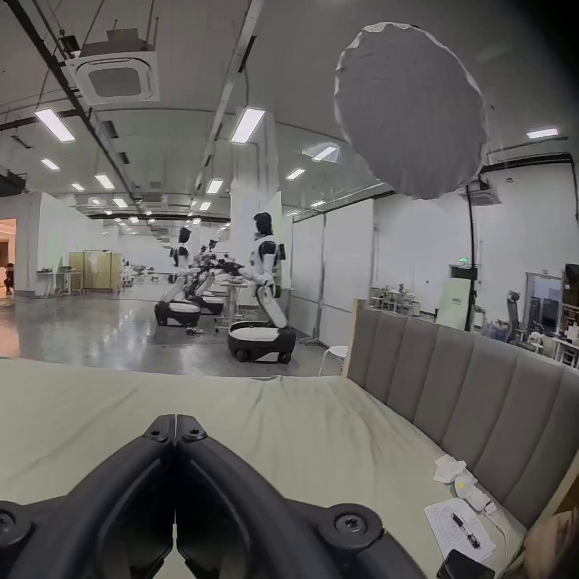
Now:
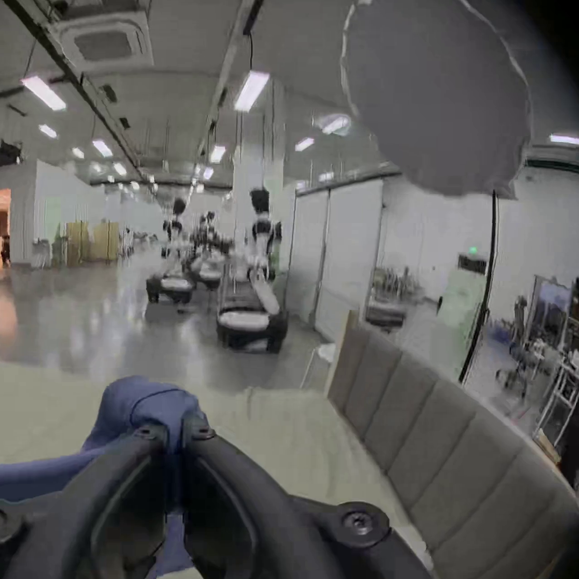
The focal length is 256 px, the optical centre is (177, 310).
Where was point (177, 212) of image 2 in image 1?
[182, 240]
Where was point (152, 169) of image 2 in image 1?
[150, 203]
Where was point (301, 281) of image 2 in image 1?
[303, 300]
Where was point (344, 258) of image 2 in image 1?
[343, 273]
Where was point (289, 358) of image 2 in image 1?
[299, 367]
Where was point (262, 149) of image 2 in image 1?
[257, 179]
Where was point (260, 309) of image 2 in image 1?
[269, 324]
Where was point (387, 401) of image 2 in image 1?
[402, 362]
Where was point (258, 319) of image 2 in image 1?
[268, 332]
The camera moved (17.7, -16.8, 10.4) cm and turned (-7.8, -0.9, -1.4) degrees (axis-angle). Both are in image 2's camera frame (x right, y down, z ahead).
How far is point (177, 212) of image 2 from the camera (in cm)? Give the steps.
Match in image 1: (182, 240)
Lens distortion: small
Corrected for the turn = (182, 240) rotated by (7.8, 0.9, 1.4) degrees = (189, 201)
Shift in x = 189 - 177 = 12 px
Pixels from centre = 189 - 177 = 12 px
Depth = (focal length * move right - pixels from centre * move ahead) / shift = (256 * 17.7 - 12 * 10.4) / 12 = (4531.2 - 124.8) / 12 = 4406.4 / 12 = 367.2 cm
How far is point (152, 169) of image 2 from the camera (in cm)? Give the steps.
Match in image 1: (150, 203)
Lens distortion: too large to triangulate
Depth: about 742.7 cm
